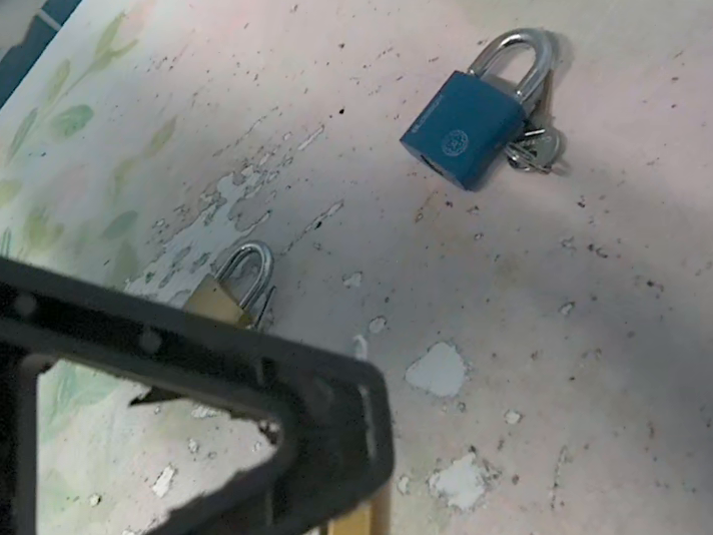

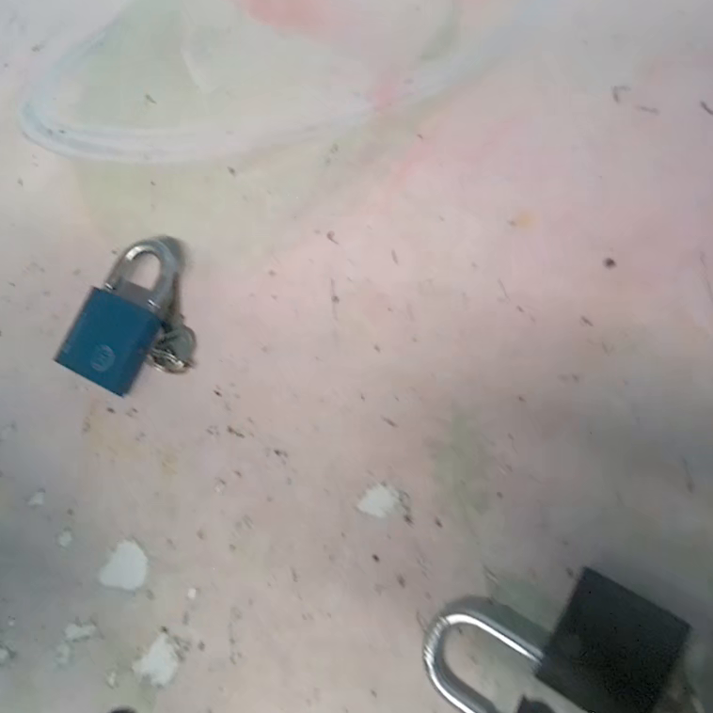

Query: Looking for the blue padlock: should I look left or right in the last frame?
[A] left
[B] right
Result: A
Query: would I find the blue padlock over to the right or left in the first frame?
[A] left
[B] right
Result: B
